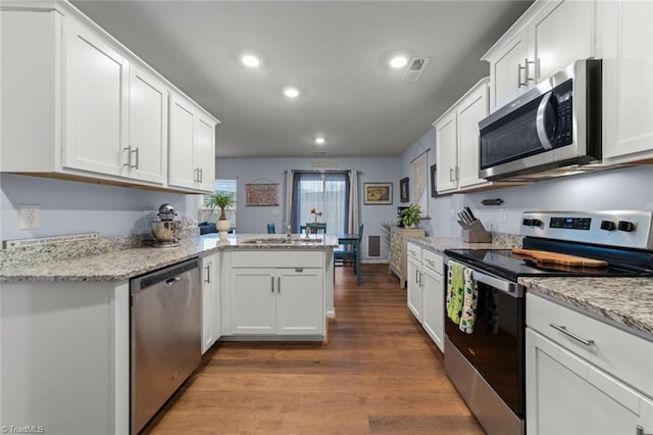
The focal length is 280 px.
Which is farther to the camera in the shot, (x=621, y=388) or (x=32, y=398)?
(x=32, y=398)

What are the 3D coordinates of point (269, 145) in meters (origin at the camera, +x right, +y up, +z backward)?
(-1.09, 1.38, -5.39)

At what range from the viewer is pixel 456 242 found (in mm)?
2605

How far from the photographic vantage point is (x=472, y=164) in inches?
89.9

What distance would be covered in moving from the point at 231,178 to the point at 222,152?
2.67ft

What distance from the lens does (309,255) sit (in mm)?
2443

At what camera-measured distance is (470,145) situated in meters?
2.30

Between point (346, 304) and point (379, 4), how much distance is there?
307 cm

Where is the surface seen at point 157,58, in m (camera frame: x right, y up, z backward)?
(-1.40, 1.32, -2.34)

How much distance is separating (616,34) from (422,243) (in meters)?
1.77

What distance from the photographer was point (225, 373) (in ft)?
6.77

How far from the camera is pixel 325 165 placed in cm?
661

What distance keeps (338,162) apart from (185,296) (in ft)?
17.3

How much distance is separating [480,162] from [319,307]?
1.72m

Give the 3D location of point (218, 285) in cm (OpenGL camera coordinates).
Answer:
(-92, -58, -240)

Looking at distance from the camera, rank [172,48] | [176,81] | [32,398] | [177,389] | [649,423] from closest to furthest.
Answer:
[649,423] → [32,398] → [177,389] → [172,48] → [176,81]

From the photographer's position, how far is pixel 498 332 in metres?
1.32

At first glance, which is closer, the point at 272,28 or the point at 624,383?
the point at 624,383

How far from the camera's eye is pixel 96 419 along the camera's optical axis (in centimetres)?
127

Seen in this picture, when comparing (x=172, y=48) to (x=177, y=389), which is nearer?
(x=177, y=389)

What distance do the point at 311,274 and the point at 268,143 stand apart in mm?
3491

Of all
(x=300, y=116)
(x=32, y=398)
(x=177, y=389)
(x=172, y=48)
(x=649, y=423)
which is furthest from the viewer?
(x=300, y=116)

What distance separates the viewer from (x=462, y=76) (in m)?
2.61
